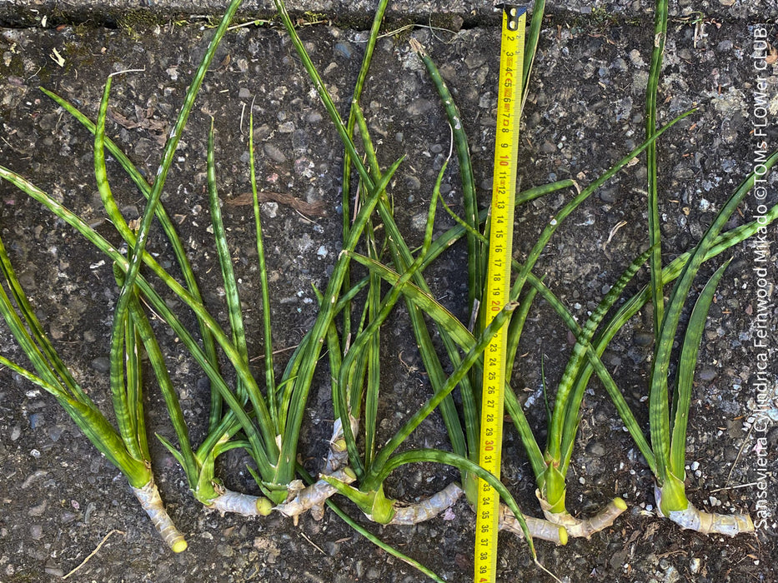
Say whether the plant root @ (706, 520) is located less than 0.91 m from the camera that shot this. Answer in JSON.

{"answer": true}

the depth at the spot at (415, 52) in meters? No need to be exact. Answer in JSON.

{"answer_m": 0.52}

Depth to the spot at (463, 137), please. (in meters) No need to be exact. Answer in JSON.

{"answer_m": 0.50}

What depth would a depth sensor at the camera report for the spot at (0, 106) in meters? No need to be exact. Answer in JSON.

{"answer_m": 0.50}

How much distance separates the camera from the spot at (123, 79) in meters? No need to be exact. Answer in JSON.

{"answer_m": 0.51}

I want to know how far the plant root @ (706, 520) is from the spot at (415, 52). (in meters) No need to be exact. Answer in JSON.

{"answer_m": 0.39}

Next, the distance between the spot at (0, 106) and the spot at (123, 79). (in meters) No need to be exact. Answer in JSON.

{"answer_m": 0.09}

